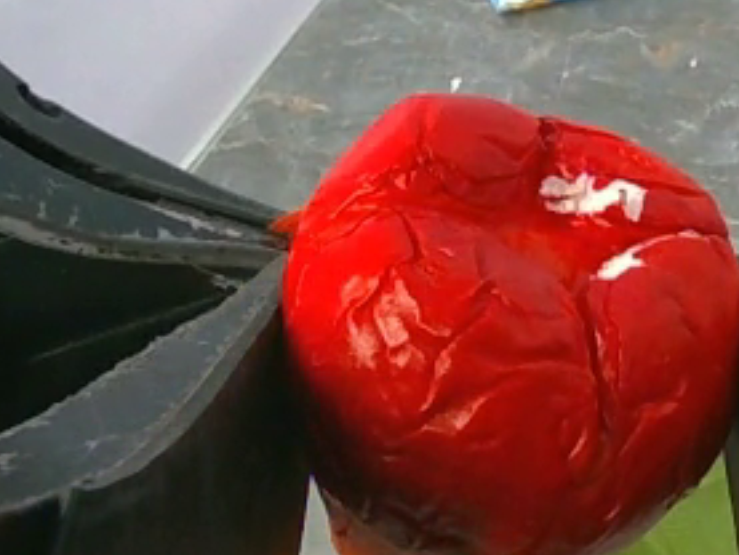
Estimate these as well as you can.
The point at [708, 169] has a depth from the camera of 18.3 in.
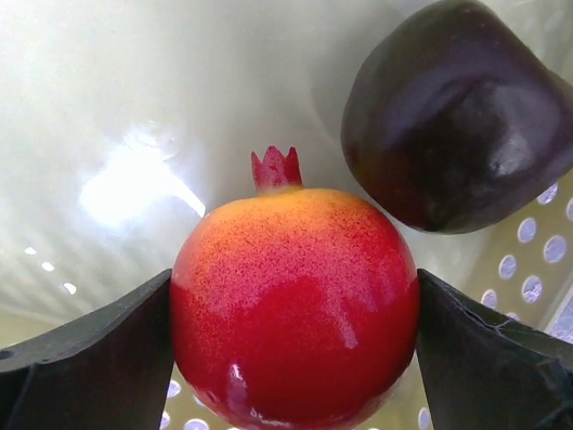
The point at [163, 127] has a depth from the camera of 6.1 in.
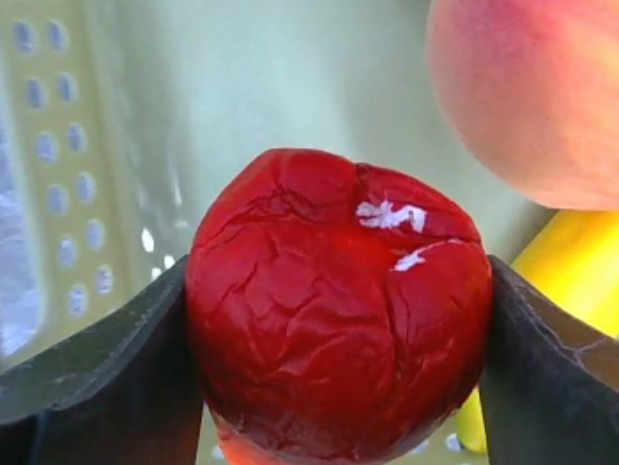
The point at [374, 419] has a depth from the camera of 4.3 in.
